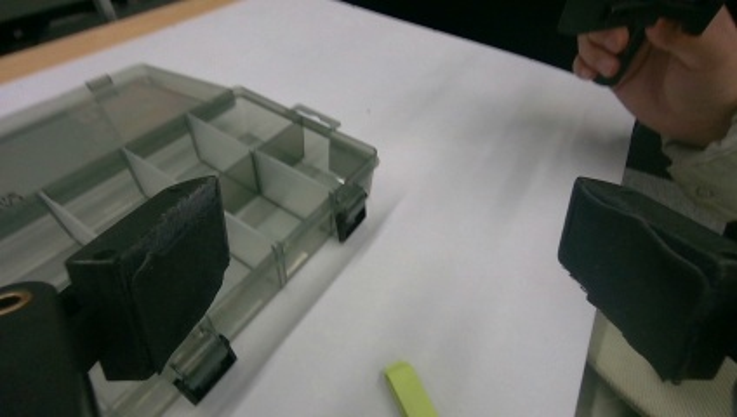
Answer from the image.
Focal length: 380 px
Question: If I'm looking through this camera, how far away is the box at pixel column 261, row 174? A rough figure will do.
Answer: It's roughly 254 mm from the lens.

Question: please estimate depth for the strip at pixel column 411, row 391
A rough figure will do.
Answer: Roughly 181 mm.

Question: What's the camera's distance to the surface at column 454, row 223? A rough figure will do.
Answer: Maybe 271 mm.

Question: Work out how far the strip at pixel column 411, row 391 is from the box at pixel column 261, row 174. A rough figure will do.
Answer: roughly 162 mm

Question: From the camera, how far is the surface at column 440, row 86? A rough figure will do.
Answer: The camera is 402 mm from the surface at column 440, row 86.

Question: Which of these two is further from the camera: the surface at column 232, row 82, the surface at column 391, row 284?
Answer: I think the surface at column 232, row 82.

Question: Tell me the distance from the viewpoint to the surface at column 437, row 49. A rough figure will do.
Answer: The surface at column 437, row 49 sits about 461 mm away.

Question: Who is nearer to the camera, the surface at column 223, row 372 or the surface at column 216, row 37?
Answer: The surface at column 223, row 372.

